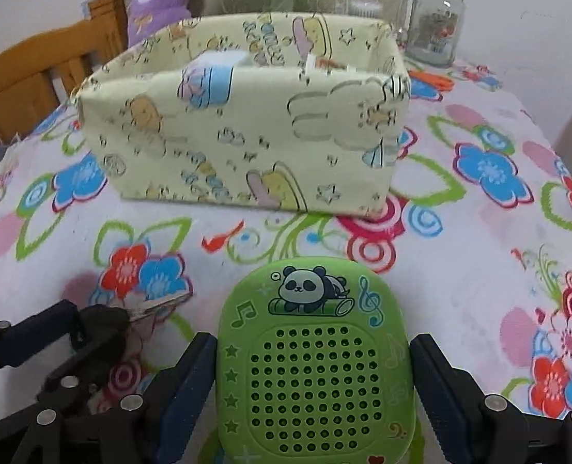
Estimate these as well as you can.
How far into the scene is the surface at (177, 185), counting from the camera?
About 0.201 m.

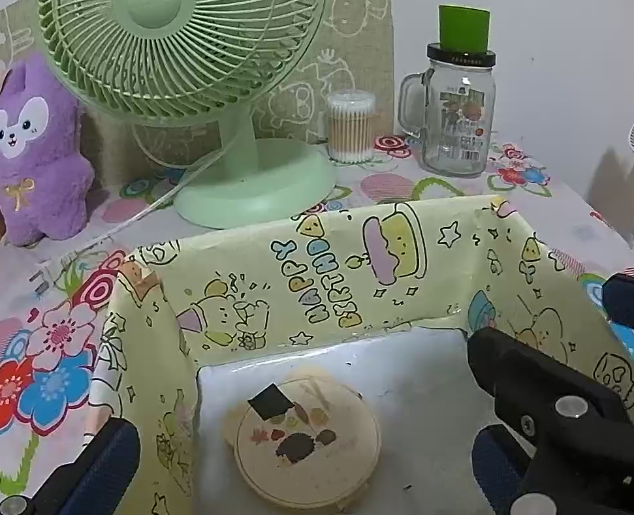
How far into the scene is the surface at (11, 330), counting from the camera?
About 0.281 m.

